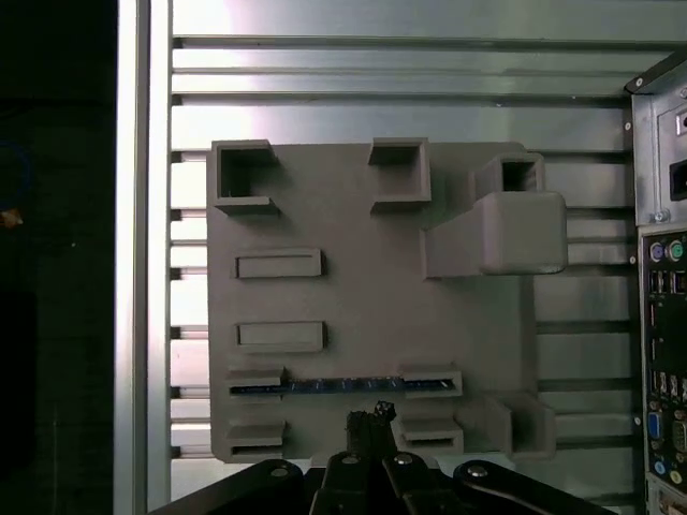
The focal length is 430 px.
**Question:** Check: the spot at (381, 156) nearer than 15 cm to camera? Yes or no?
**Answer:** no

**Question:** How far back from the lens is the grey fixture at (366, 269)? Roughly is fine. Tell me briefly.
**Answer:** From the viewpoint of this photo, the grey fixture at (366, 269) is 28 cm away.

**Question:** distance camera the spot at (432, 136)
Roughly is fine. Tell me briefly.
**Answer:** The z-distance from the camera to the spot at (432, 136) is 29 cm.

